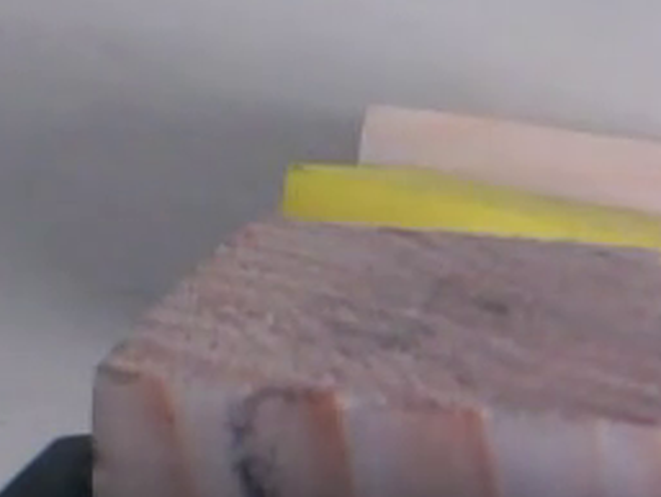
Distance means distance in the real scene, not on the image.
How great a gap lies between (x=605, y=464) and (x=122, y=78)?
262mm

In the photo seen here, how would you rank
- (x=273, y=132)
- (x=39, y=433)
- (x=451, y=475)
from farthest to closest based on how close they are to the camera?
(x=39, y=433) > (x=273, y=132) > (x=451, y=475)

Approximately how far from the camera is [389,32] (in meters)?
0.318

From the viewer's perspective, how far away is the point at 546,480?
10.1 cm

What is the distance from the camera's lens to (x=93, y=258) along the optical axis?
348mm

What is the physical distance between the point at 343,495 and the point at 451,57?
22.2 centimetres

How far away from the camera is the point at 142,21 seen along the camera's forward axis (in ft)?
1.113

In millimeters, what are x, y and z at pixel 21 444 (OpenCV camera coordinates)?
(-85, 53, 358)

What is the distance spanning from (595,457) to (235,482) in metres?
0.029

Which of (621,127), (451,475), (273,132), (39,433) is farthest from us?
(39,433)

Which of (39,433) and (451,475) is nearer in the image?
(451,475)

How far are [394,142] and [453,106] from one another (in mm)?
80

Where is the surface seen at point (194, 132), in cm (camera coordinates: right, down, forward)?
(-3.6, -3.1, 33.6)

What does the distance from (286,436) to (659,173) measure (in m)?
0.137

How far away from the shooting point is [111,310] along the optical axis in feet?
1.137

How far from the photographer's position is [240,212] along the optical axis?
1.094 feet

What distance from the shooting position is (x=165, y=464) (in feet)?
0.353

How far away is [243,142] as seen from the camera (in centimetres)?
33.2

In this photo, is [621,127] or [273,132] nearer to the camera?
[621,127]

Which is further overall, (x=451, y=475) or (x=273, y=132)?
(x=273, y=132)

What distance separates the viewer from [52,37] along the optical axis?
34.8 centimetres

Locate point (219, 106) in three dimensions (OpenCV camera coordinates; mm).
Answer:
(-29, -37, 334)
